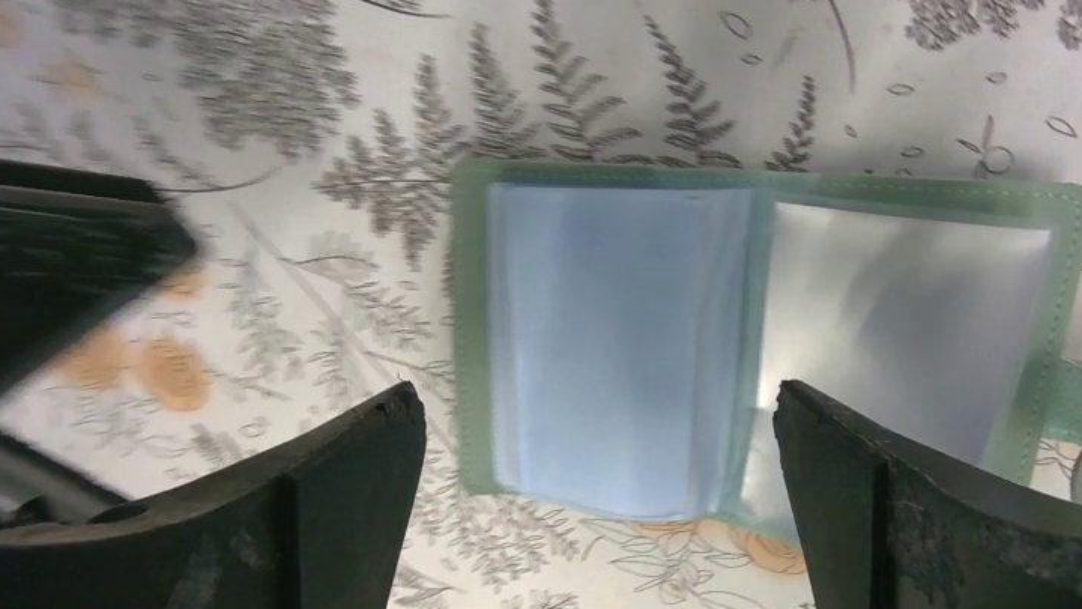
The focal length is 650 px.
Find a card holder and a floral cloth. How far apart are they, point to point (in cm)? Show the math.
Card holder: pixel (664, 287), depth ~ 17.1 cm
Floral cloth: pixel (284, 80), depth ~ 19.1 cm
Gap across the image ~ 12.7 cm
Depth gap = 19.1 - 17.1 = 2.0 cm
Straight-line distance = sqrt(gap across the image**2 + depth gap**2) = sqrt(12.7**2 + 2.0**2) = 12.9 cm
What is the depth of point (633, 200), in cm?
16.7
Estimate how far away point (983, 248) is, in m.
0.158
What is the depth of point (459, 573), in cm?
22.5
